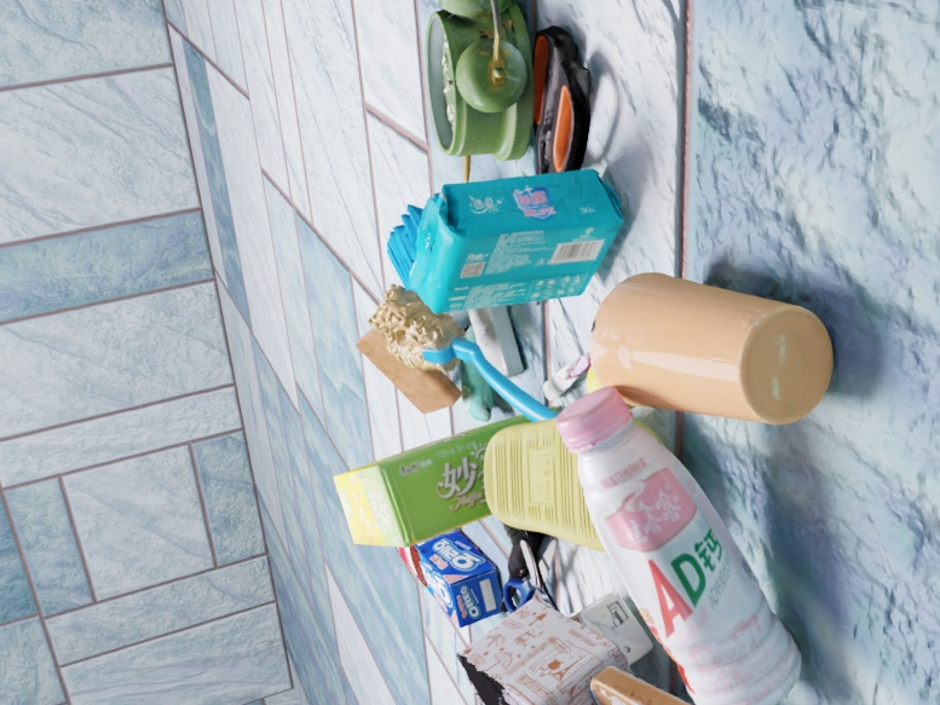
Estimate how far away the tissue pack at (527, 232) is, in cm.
72.6
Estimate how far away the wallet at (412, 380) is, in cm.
105.0
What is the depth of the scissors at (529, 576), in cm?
98.6
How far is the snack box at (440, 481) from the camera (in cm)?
95.8
